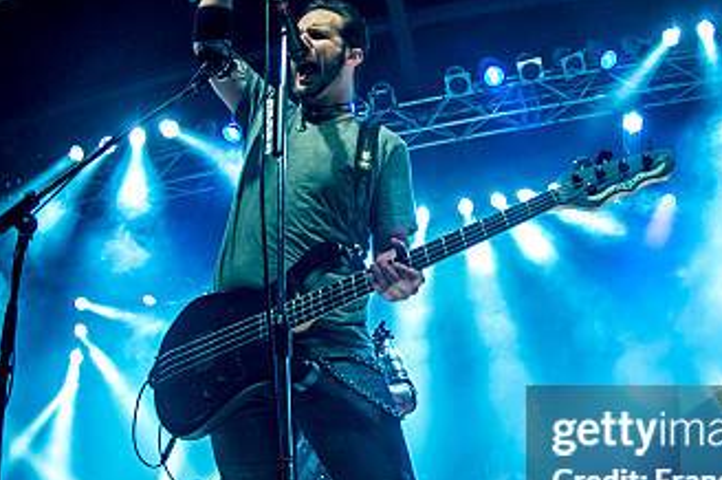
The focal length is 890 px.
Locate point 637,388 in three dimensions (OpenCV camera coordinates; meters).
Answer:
(3.32, 1.78, 10.44)

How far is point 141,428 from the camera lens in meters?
10.8

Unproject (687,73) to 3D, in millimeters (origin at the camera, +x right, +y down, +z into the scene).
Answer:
(3114, -1577, 8457)

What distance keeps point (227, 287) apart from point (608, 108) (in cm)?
647

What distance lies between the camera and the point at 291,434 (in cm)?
227

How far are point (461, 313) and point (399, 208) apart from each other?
8.43 m

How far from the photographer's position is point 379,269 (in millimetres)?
3089

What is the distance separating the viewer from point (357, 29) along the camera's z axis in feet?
12.3

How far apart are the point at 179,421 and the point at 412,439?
8.26 meters

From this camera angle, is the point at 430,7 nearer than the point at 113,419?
Yes

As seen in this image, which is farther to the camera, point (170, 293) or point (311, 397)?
point (170, 293)

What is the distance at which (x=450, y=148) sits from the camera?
1043cm

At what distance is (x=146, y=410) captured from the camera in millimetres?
10945

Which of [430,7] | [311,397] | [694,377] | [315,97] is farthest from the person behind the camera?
[694,377]

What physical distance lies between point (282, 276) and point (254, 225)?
3.08ft

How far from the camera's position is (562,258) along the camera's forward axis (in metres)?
11.3

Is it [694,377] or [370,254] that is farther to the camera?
[694,377]

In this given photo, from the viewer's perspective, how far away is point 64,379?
1078 cm

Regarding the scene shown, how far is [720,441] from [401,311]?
437 centimetres

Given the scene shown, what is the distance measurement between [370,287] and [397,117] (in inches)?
237

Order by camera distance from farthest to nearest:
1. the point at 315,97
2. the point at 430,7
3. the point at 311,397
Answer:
the point at 430,7, the point at 315,97, the point at 311,397

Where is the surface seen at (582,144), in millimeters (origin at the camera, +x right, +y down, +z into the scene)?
(2553, -1098, 10239)

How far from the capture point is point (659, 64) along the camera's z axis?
332 inches
